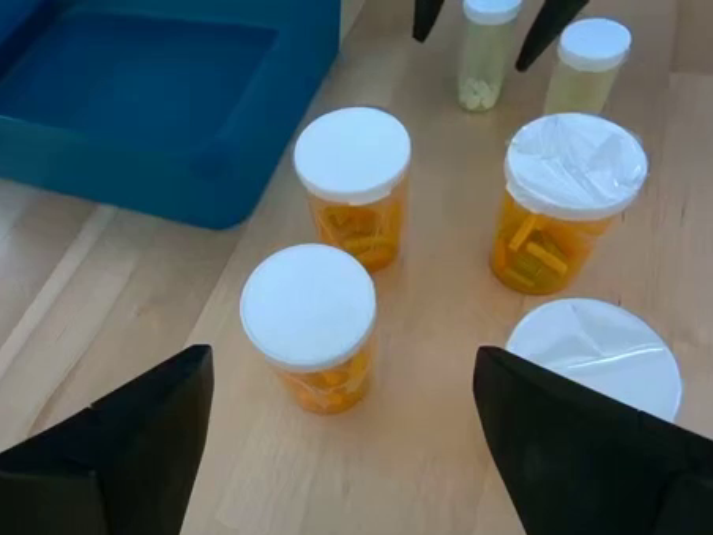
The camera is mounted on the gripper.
Which way would a fan aimed from the small pale bottle @ column 593, row 49 at the white cap @ column 350, row 150 push the air, right or left as seen by the camera? -> left
Which way, right or left in the camera view, would the small pale bottle @ column 593, row 49 need to slide to close the horizontal gap with the white cap @ column 350, row 150? -> left
